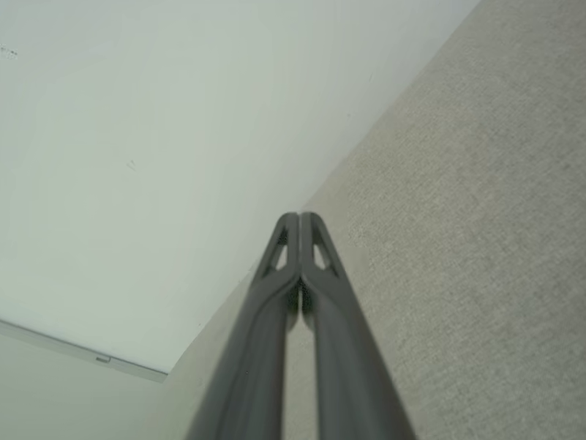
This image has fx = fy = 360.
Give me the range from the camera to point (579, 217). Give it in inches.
6.5 inches
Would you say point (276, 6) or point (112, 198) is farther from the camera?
point (112, 198)
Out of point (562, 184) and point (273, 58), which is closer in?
point (562, 184)
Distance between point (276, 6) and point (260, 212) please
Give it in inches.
14.9 inches
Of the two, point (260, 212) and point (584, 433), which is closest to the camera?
point (584, 433)
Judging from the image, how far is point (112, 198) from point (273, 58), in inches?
17.0 inches
